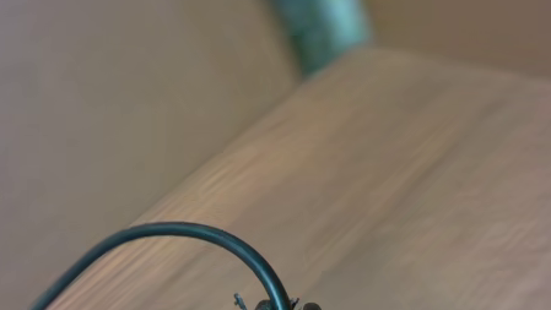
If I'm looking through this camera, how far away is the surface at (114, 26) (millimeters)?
289 mm
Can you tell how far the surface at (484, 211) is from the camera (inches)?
7.7 in
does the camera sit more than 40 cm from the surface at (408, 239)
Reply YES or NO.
NO
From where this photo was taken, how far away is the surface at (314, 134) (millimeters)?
314 mm
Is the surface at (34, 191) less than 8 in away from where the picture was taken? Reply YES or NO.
NO
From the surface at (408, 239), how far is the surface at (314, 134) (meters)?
0.130 m
